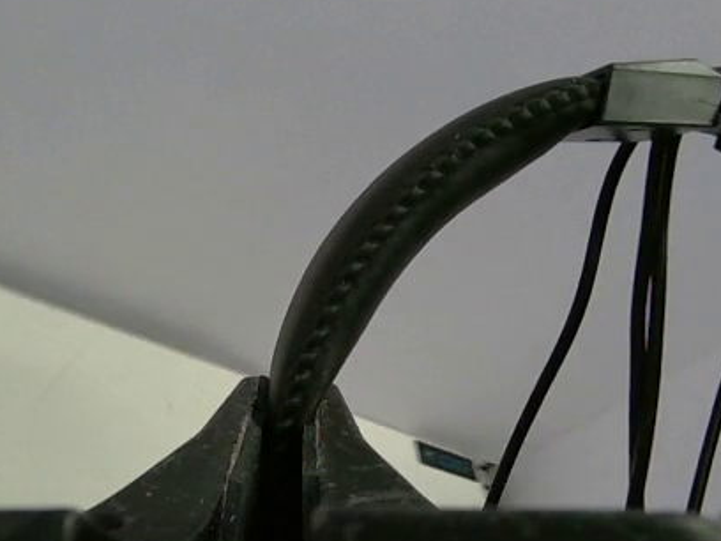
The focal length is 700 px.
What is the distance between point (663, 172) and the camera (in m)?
0.150

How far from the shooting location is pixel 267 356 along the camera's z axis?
27.92 inches

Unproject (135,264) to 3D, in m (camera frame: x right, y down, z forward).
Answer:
(-0.196, -0.005, 0.595)

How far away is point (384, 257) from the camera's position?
4.70 inches

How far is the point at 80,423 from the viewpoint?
550mm

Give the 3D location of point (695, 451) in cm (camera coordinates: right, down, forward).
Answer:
(37.0, 20.1, 77.5)

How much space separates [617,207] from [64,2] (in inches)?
18.47

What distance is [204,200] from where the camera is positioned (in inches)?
21.93

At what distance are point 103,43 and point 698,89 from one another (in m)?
0.407

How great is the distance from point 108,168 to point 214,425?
0.453 m

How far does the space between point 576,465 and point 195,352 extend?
505 mm

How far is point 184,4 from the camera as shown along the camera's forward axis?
443mm

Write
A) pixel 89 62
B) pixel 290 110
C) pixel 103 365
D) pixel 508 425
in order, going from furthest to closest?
pixel 508 425, pixel 103 365, pixel 290 110, pixel 89 62

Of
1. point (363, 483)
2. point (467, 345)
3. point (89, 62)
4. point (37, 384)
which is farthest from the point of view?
point (467, 345)

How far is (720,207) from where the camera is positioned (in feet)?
2.114

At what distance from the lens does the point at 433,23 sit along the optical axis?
0.479m

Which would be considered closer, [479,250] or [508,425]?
[479,250]

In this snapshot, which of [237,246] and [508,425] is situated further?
[508,425]

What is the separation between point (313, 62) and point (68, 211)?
0.231 m

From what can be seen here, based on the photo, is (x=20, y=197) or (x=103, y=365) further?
(x=103, y=365)

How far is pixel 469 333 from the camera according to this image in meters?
0.727

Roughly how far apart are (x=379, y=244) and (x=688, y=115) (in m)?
0.066

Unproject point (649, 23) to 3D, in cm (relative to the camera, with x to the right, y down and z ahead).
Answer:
(20.1, -17.1, 50.7)
